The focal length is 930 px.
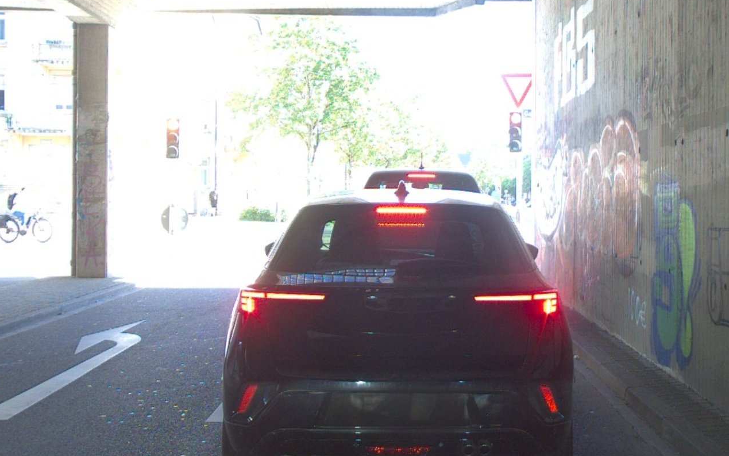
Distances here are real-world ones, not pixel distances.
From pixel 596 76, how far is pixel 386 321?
715 centimetres

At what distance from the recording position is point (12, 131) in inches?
1872

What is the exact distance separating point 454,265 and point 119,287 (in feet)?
35.9

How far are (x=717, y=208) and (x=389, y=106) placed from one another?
236 ft

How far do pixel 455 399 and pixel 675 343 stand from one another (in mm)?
3948

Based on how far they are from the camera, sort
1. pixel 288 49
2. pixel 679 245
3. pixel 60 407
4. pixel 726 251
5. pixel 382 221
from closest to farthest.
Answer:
pixel 382 221 < pixel 726 251 < pixel 60 407 < pixel 679 245 < pixel 288 49

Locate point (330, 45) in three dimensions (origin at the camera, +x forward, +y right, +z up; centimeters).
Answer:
(5462, -196, 1022)

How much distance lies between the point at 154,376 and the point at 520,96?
13.0 metres

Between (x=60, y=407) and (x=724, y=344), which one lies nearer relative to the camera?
(x=724, y=344)

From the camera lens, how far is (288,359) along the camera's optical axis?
4350mm

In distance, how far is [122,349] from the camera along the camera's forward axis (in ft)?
30.2

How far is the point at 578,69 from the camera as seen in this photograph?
11752mm

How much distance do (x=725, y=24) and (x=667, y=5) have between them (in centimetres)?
145

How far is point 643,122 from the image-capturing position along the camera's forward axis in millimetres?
8489

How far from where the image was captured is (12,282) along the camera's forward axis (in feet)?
52.5

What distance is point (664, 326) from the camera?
309 inches

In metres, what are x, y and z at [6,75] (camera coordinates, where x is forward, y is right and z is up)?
(48.50, -18.08, 7.39)

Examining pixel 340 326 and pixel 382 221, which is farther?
pixel 382 221

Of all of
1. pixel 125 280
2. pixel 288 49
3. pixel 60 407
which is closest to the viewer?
pixel 60 407

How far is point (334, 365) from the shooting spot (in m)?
4.33

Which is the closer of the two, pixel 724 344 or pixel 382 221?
pixel 382 221

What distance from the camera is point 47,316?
37.7 ft

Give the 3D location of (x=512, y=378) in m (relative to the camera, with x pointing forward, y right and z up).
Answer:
(4.14, 0.66, -0.64)
